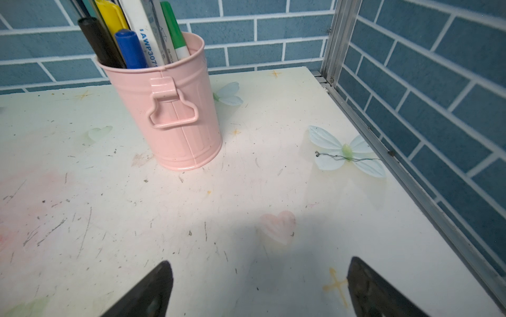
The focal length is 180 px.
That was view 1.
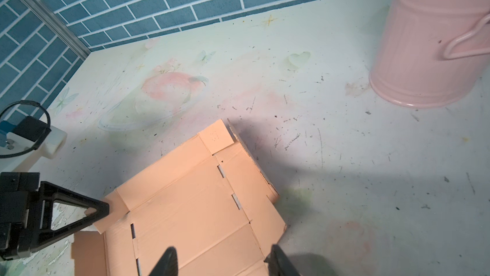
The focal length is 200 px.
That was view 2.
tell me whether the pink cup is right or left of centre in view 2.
right
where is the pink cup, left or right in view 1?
left
